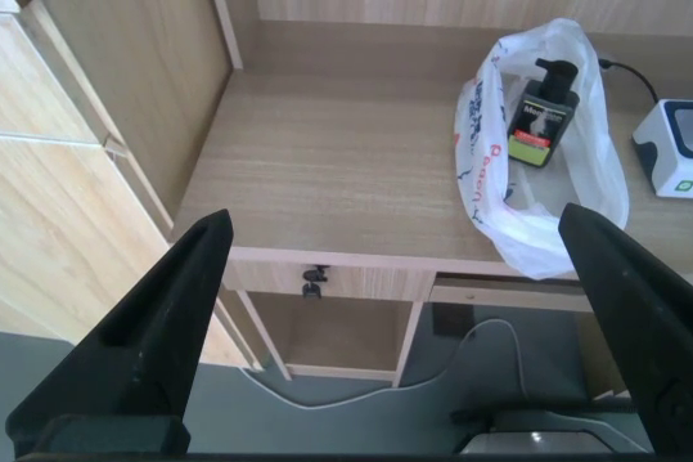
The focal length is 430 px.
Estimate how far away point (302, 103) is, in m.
0.625
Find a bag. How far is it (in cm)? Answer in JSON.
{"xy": [581, 179], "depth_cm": 49.9}
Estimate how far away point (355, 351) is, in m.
1.028
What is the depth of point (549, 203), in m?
0.521
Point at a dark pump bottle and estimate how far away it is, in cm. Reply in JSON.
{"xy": [548, 104], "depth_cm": 48.4}
